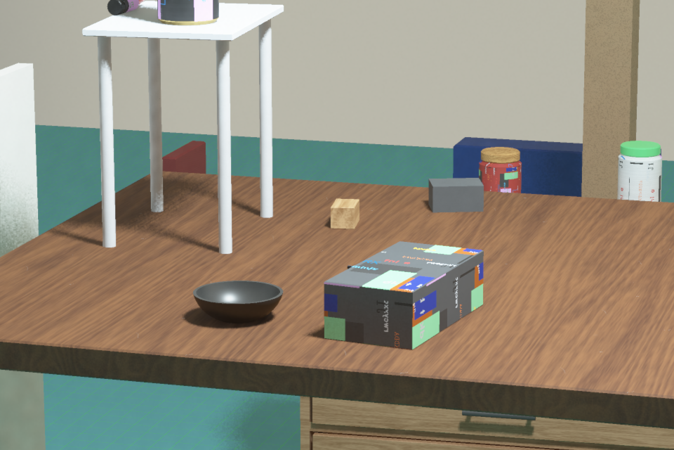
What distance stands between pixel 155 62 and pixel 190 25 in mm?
181

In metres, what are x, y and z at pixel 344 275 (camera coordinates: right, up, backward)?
(0.007, -0.048, -2.211)

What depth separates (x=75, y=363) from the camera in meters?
2.188

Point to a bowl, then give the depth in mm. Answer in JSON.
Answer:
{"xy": [238, 300], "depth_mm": 2304}

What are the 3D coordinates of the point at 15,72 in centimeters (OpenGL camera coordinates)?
(-39.9, 18.9, -292.4)

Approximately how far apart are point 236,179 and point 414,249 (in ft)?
2.027

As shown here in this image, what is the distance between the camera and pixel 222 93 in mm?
2486

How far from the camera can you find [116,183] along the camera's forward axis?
6.704 m

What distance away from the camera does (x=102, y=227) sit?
2554 millimetres

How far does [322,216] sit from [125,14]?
327 millimetres

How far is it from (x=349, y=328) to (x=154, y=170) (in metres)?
0.585

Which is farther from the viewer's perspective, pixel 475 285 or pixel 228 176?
pixel 228 176

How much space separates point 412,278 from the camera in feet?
7.220

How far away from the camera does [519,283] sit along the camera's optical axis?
2.404 m

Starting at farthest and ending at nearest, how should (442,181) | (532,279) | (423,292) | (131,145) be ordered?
1. (131,145)
2. (442,181)
3. (532,279)
4. (423,292)

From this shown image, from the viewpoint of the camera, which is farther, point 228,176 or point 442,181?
point 442,181

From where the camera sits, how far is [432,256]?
2.284 meters

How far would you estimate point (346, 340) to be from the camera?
7.203 ft
